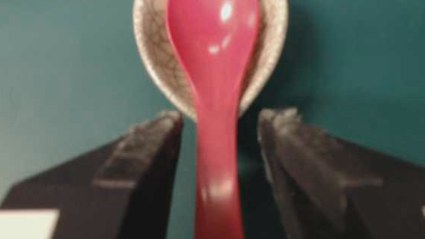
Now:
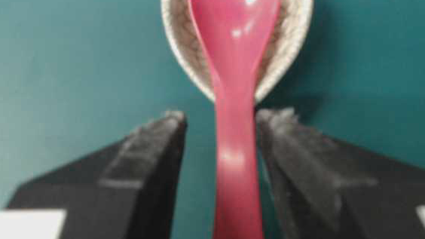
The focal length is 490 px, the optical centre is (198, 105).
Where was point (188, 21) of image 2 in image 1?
[164, 41]
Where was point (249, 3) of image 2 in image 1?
[224, 18]
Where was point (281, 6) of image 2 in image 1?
[257, 17]
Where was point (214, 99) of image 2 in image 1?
[194, 117]
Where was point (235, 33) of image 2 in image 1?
[212, 49]
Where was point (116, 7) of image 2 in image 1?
[92, 33]
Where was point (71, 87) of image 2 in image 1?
[50, 118]
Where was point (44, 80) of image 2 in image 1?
[22, 113]
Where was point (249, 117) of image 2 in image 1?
[230, 133]
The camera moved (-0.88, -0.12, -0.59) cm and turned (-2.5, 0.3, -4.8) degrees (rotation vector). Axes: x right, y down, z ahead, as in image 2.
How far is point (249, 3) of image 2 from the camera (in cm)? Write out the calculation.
Match in image 1: (224, 18)
Lens distortion: small
With the camera's turn undone = (224, 18) rotated by (2.5, -0.3, 4.8) degrees = (230, -2)
Disparity in x = 230 − 249 = -19 px
Pixels from centre = 230 − 198 = 32 px
Depth = (focal length × move right − pixels from centre × move ahead) / disparity = (490 × (-0.88) − 32 × (-0.59)) / (-19) = (-431.2 − (-18.88)) / (-19) = -412.32 / (-19) = 21.7 cm
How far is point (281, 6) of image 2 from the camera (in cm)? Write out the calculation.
Match in image 1: (257, 17)
Lens distortion: small
With the camera's turn undone = (257, 17) rotated by (2.5, -0.3, 4.8) degrees = (263, 0)
Disparity in x = 263 − 281 = -18 px
Pixels from centre = 263 − 198 = 65 px
Depth = (focal length × move right − pixels from centre × move ahead) / disparity = (490 × (-0.88) − 65 × (-0.59)) / (-18) = (-431.2 − (-38.35)) / (-18) = -392.85 / (-18) = 21.8 cm
